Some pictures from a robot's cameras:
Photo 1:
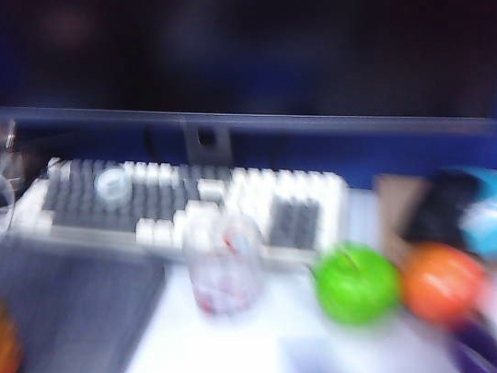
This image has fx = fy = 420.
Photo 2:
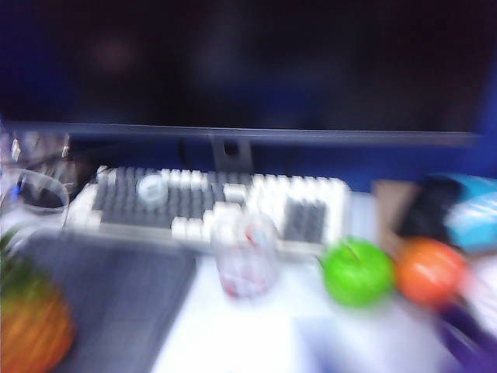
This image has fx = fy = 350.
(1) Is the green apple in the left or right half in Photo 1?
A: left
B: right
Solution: B
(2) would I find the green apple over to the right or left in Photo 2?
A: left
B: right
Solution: B
